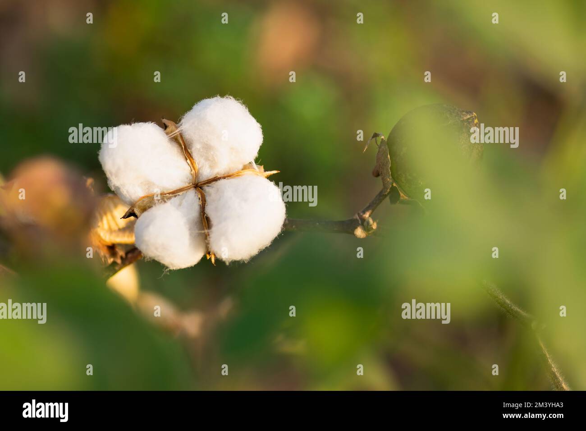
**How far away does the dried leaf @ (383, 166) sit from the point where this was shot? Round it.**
27 centimeters

